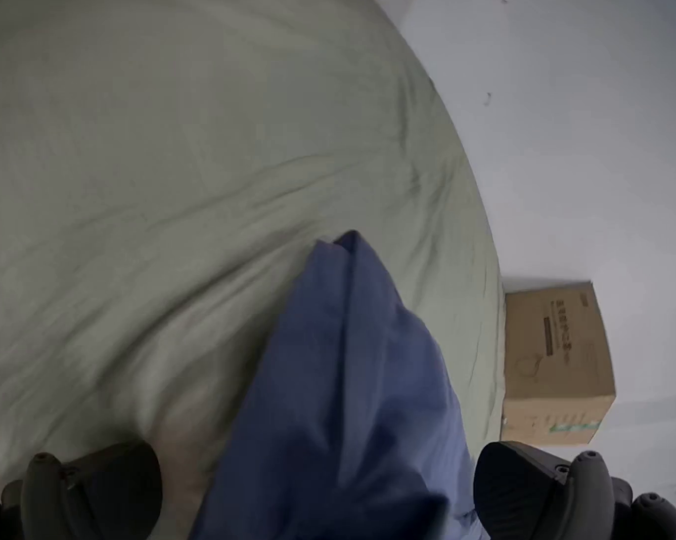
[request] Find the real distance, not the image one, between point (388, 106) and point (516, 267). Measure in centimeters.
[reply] 125.1
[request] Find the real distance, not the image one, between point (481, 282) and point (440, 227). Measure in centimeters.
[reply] 29.3
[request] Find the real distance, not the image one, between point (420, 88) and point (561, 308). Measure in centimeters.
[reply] 120.4
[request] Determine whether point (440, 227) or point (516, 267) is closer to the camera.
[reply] point (440, 227)
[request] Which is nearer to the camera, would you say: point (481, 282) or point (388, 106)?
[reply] point (388, 106)
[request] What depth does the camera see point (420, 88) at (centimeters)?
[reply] 42.4
